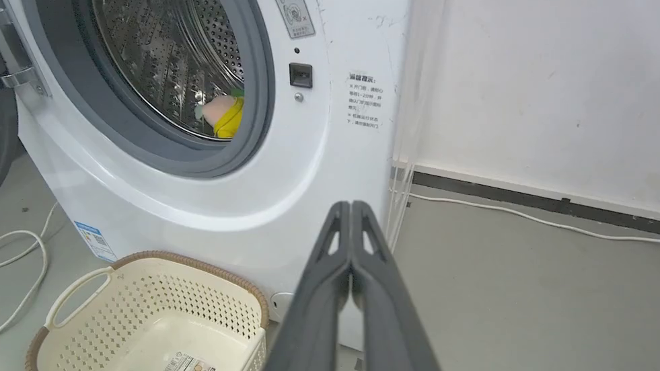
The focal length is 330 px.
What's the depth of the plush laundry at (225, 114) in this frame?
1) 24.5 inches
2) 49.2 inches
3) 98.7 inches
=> 1) 24.5 inches
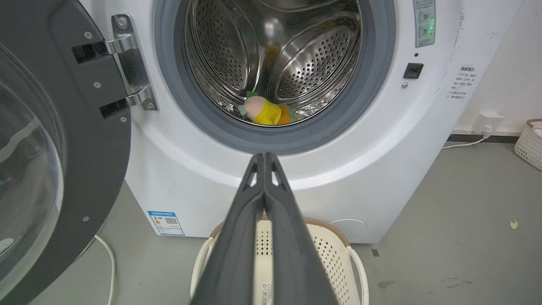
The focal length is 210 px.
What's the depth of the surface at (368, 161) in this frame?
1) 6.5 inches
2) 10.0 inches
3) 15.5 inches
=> 3) 15.5 inches
